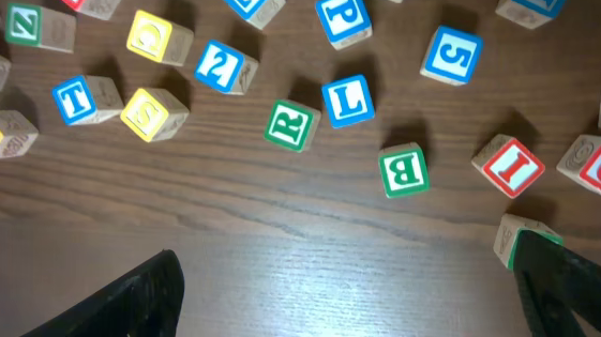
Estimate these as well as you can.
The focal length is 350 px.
[request] How far do I shift left or right to line up with the plain wooden block at 16,132? Use centimeters. Format: JSON Use signs: + is right.
[reply] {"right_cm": -26.6}
[request] Along the line the hand is pointing, how far ahead of the fingertips does the plain wooden block at 16,132 lie? Use centimeters. Format: JSON
[reply] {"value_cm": 18.9}
